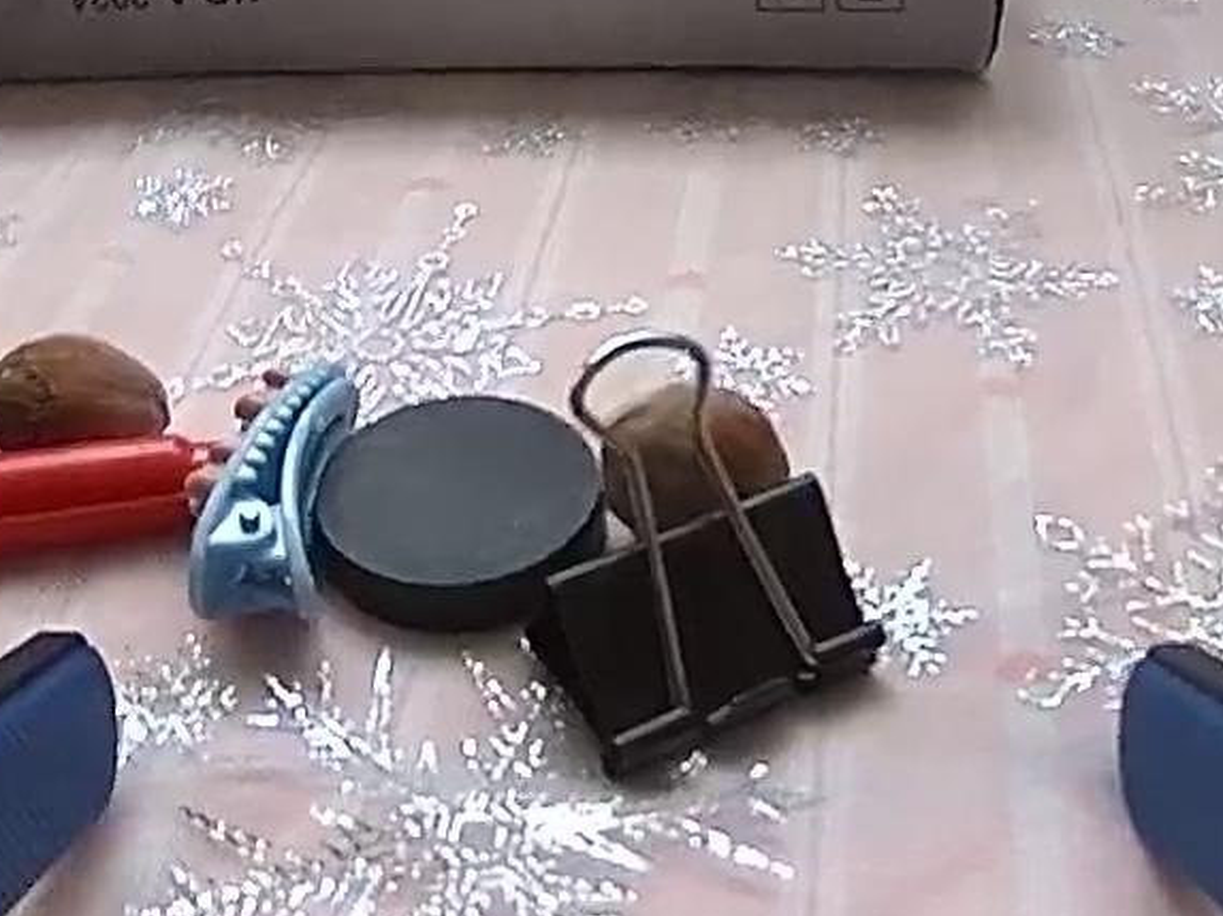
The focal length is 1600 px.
Q1. The blue hair clip at (263, 504) needs to end up where the flat black disc at (462, 509) is; how far left/right, up/down and forward/back should it go by the camera's axes? (Unit: centimeters)
A1. right 2.1, down 0.1, forward 0.7

Q2. I'm curious, is the flat black disc narrower than 2 centimeters?
A2. no

Q3. in this photo, which way does the black binder clip at (707, 611) have to slide to end up at the red crayon: right or left?
A3. left

Q4. To get the brown nut over to the red crayon, would it have to go right or left in the image?
A4. left

Q5. To get to the black binder clip at (707, 611), does the brown nut need to travel up or down in the frame?
A5. down

